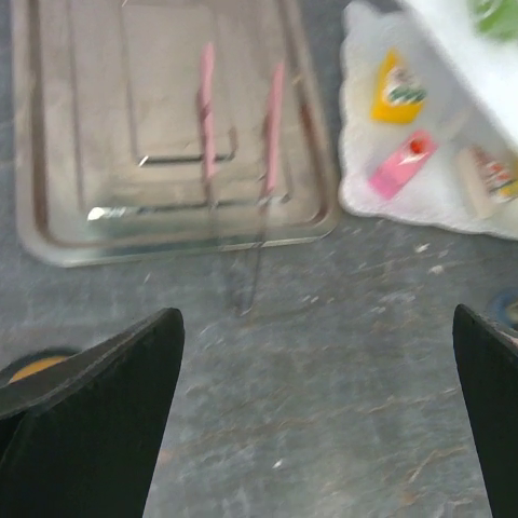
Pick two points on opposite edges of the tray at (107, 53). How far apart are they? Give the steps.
Real span ≈ 25.9 cm
Edge pixels: (16, 133), (324, 127)
Span in pixels = √((324 − 16)² + (133 − 127)²) = 308 px
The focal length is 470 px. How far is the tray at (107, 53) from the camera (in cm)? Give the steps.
Distance = focal length × real span / span in pixels = 470 × 25.9 / 308 = 39.5 cm
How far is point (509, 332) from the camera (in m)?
0.116
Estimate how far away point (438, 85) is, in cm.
50.2
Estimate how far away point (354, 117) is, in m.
0.453
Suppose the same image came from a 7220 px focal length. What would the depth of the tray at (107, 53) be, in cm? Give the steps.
Distance = focal length × real span / span in pixels = 7220 × 25.9 / 308 = 607.1 cm
